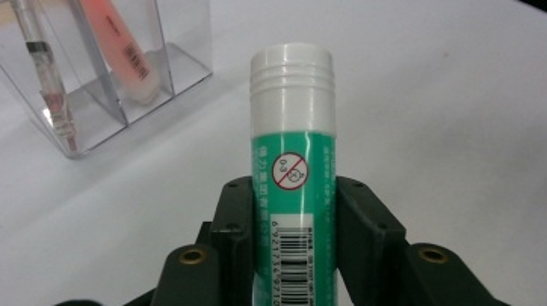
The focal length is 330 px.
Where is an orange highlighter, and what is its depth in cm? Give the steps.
Pixel: (118, 45)
Endpoints: (105, 57), (135, 38)
Size in the image = sqrt((135 - 105)^2 + (57 - 38)^2) = 36 px
True size: about 2.0 cm
Distance from the camera = focal length * true size / size in the image = 330 * 2.0 / 36 = 18.3 cm
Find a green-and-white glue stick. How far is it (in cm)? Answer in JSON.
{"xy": [293, 204], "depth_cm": 7.6}
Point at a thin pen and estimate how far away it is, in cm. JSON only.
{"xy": [40, 62], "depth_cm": 15.3}
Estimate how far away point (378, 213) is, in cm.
7.2
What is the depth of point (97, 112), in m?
0.199
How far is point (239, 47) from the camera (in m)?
0.286
